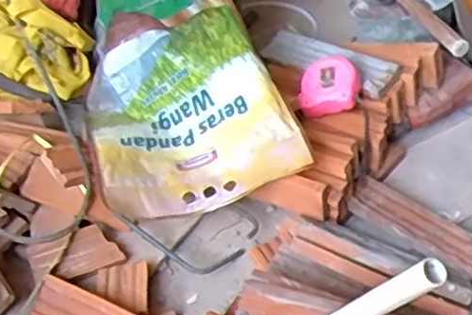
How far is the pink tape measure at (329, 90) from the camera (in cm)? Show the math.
Endpoints: (299, 86), (361, 86)
Physical span ≈ 9.1 cm
Span in the image = 361 − 299 = 62 px
Focal length ≈ 670 px
Depth = focal length × physical span / span in the image = 670 × 9.1 / 62 = 98.3 cm
